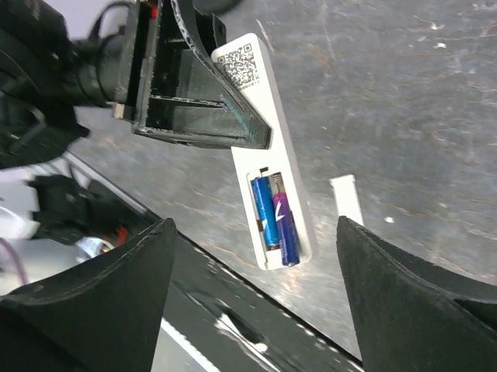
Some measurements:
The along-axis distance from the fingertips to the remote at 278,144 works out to 66 millimeters.
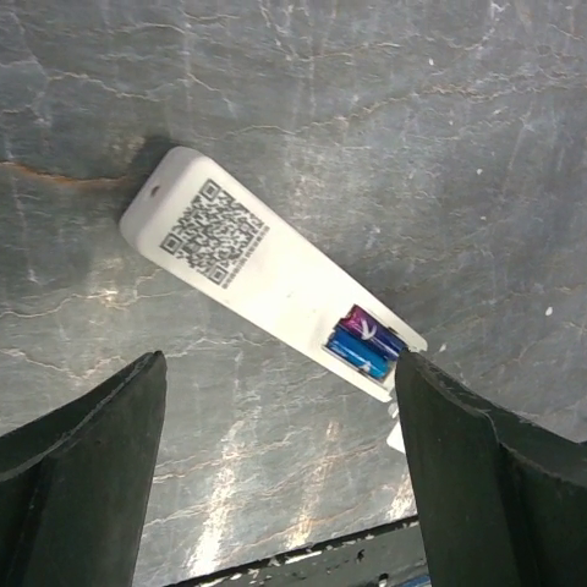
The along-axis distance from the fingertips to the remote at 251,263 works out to 39 millimeters.
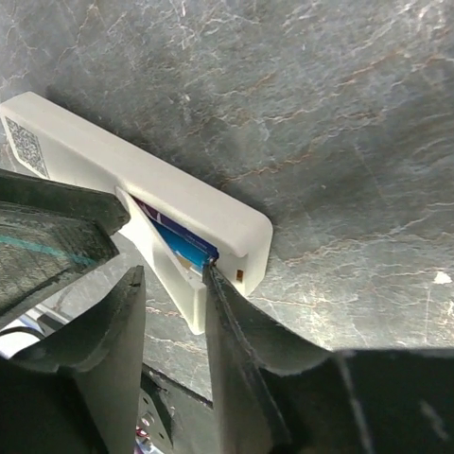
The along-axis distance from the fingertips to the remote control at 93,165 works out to 41 millimeters.
